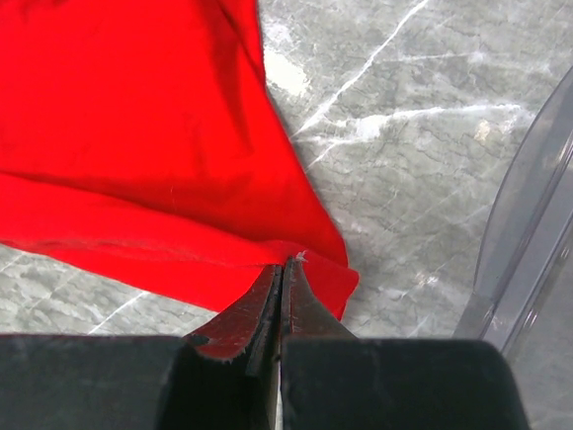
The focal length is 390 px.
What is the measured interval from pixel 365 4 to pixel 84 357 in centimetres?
23.1

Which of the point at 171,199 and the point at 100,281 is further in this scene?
the point at 100,281

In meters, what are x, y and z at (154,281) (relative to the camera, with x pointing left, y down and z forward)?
(0.090, 0.045, 0.267)

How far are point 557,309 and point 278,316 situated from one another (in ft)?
0.69

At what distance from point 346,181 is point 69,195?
0.18 m

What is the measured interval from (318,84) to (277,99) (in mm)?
26

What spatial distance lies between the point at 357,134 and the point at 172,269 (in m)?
0.15

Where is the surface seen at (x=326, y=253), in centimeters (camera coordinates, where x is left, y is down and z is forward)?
(-2.5, 2.4, 23.9)

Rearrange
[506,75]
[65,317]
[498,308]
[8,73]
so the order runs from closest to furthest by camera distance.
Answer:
[506,75] < [498,308] < [8,73] < [65,317]

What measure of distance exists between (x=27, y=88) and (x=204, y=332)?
25.1cm

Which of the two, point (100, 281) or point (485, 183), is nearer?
point (485, 183)

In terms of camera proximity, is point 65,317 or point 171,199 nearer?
point 171,199

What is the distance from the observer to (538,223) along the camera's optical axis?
21.8cm

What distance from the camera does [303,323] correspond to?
0.09 meters

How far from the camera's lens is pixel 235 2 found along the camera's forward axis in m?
0.23

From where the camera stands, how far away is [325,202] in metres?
0.24

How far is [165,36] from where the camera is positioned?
0.23m

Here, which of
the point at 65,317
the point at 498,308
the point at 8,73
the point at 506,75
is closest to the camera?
the point at 506,75

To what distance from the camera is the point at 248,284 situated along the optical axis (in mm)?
255

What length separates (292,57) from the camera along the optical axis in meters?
0.23

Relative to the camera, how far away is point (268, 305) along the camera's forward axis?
0.322 feet

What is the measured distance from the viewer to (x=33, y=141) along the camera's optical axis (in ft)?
0.85

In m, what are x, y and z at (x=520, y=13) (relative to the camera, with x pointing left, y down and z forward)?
(-0.124, -0.107, 0.202)
